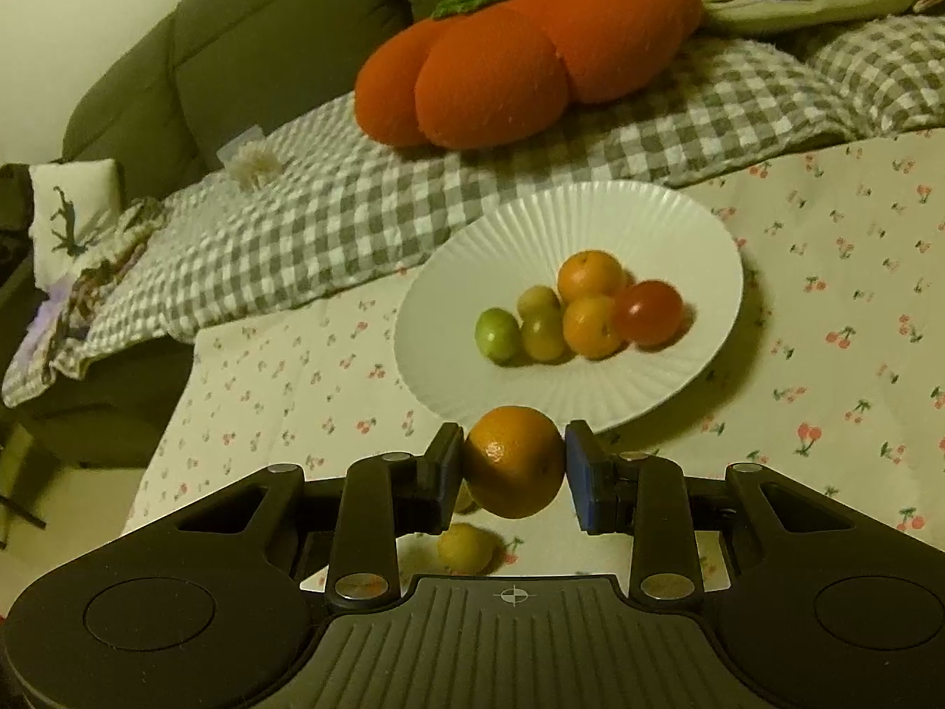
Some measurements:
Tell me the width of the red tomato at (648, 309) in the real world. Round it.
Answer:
Somewhere near 4 cm.
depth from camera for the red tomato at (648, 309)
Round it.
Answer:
The red tomato at (648, 309) sits about 25 cm away.
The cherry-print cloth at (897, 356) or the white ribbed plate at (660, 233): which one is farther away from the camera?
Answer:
That's the white ribbed plate.
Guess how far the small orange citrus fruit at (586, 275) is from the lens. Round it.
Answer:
About 30 cm from the camera.
